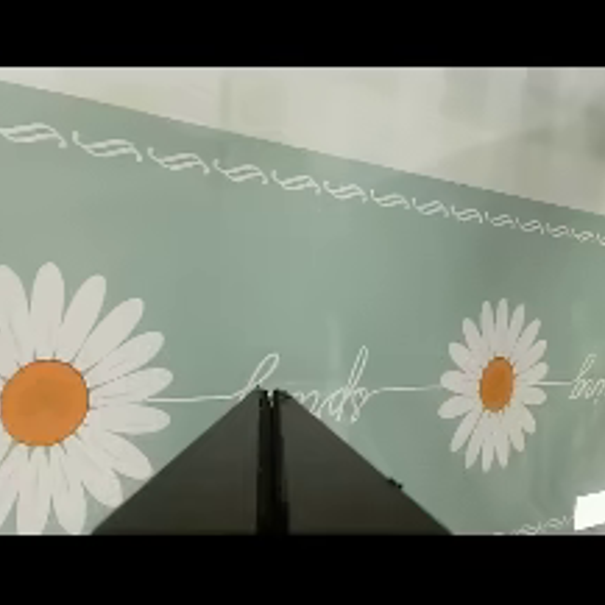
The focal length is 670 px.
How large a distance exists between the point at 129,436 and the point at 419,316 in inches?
7.76

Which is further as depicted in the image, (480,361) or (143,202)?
(480,361)

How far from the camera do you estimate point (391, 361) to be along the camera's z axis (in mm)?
407

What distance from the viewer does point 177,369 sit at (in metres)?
0.319

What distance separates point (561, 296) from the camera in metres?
0.512

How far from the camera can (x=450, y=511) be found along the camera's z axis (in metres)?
0.449

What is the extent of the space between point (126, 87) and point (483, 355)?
29.1 cm

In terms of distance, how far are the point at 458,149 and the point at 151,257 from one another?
22.2 cm

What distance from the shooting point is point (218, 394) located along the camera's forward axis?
334 millimetres

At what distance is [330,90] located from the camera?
1.200 ft

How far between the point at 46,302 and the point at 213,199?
0.094 meters

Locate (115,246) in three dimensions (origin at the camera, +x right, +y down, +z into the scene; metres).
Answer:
(-0.084, -0.025, 0.298)

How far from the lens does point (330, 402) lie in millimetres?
379

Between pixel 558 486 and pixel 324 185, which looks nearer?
pixel 324 185

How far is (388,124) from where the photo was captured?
1.289 ft

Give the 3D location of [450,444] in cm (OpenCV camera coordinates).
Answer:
(9.8, 9.4, 44.5)

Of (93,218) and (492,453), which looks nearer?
(93,218)

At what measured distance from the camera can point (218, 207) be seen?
329mm

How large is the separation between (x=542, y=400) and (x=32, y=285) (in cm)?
37.9

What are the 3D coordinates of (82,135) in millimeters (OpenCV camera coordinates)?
(-95, -72, 286)

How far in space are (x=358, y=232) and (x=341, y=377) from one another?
0.083m
